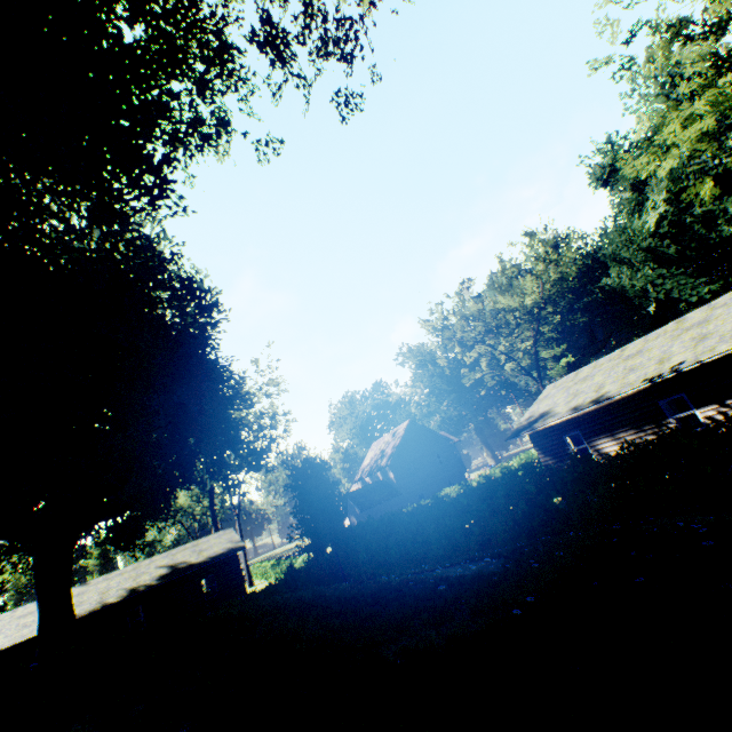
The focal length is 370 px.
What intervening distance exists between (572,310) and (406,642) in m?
70.4

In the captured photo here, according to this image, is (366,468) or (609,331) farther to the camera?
(609,331)

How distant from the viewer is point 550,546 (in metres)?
5.12

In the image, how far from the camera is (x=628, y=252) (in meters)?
49.0

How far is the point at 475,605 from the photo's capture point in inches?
101

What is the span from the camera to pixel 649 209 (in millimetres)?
45719

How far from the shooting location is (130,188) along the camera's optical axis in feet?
47.4

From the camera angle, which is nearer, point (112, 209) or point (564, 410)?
point (112, 209)

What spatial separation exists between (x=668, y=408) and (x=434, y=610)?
29.1 meters

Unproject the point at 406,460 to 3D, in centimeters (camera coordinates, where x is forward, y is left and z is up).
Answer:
(4538, -503, -1170)

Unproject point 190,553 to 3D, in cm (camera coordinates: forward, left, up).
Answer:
(3147, 1510, -1608)

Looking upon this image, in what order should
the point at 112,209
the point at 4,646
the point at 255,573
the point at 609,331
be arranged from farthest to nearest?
the point at 609,331, the point at 255,573, the point at 4,646, the point at 112,209

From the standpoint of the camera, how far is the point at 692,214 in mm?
44125

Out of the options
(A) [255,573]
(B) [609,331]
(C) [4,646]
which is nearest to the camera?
(C) [4,646]

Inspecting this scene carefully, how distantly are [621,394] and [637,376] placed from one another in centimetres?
116

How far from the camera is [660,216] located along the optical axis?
44.6m

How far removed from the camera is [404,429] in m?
46.8

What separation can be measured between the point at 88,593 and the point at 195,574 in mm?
7619

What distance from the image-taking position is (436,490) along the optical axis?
45.2 m

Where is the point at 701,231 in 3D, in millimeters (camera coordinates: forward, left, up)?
(42562, -39038, 15628)

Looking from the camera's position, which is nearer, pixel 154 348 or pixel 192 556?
pixel 154 348

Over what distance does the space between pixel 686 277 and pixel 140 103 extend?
6351 centimetres

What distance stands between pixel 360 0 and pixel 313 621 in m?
15.6
